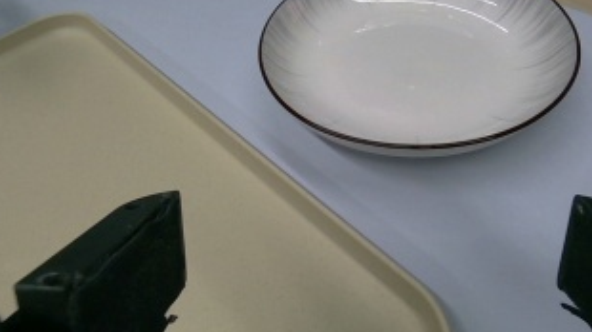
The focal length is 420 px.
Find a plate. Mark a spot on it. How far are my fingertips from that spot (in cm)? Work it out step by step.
Where the fingertips would meet: pixel (362, 201), depth ≈ 11.2 cm
Plate: pixel (419, 52), depth ≈ 27.3 cm
Ahead = object depth - fingertip depth = 27.3 - 11.2 = 16.1 cm
Right of the fingertips ≈ 5.0 cm
Down from the fingertips ≈ -8.9 cm
Straight-line distance = √(ahead² + right² + down²) = √(16.1² + 5.0² + (-8.9)²) = 19.1 cm
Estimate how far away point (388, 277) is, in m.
0.18
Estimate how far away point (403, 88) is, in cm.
25.5
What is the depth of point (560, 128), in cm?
23.1
